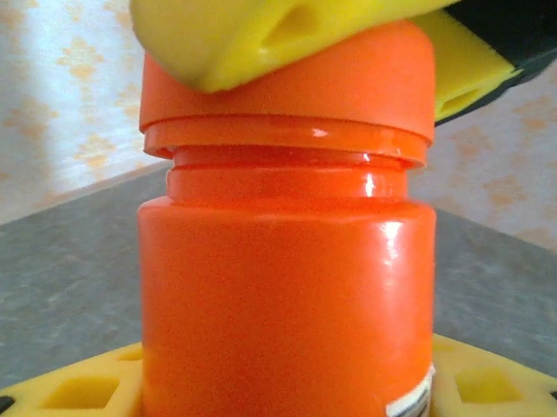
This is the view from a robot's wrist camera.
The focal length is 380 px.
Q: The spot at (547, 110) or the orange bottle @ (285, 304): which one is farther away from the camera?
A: The spot at (547, 110).
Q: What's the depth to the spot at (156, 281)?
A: About 0.057 m.
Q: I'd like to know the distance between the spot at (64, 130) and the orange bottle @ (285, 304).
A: About 0.541 m.
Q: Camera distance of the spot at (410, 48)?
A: About 0.055 m.
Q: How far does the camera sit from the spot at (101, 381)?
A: About 0.069 m.
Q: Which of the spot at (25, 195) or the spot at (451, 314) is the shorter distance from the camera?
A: The spot at (451, 314).
